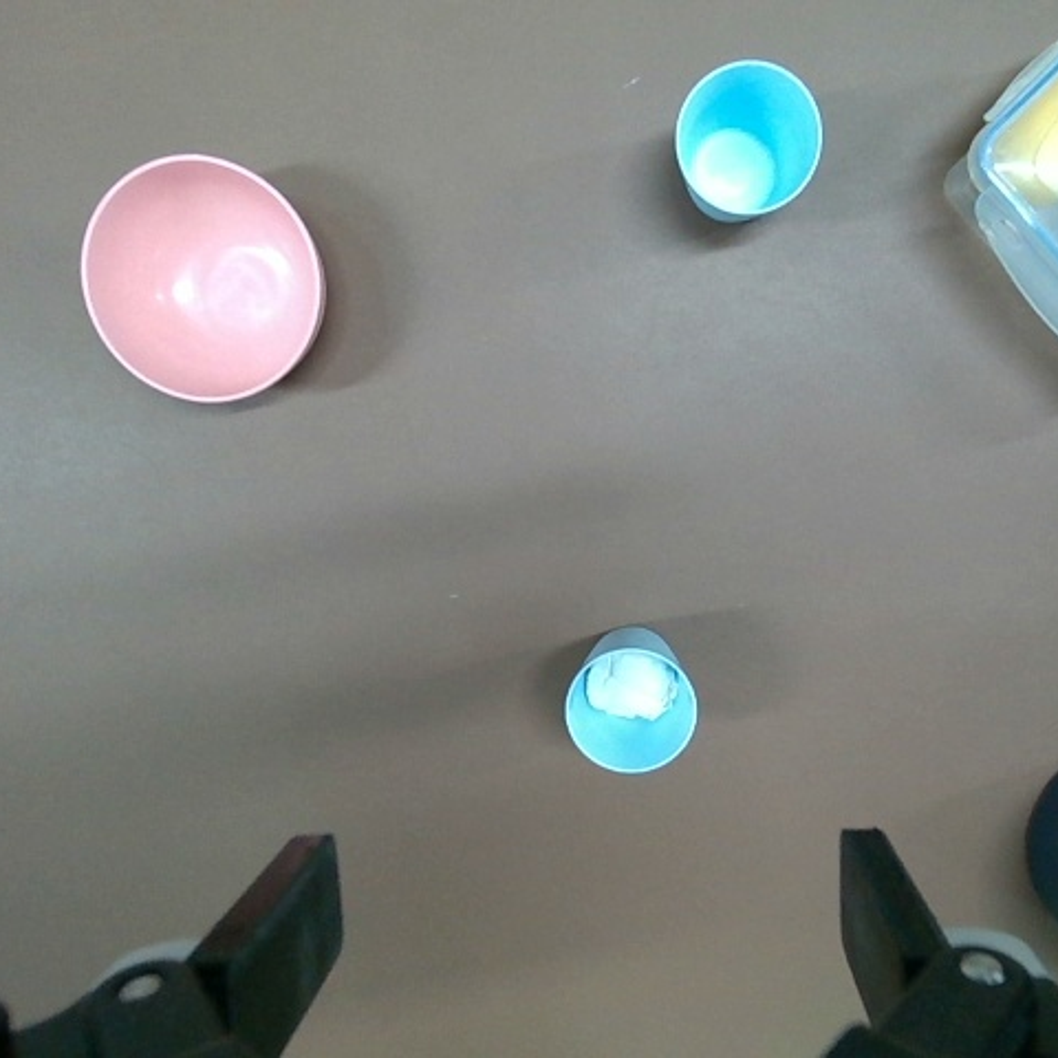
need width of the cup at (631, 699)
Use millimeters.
82
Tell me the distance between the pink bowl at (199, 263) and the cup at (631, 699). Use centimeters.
38.1
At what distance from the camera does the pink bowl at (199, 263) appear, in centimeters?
51.9
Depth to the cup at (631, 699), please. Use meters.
0.550
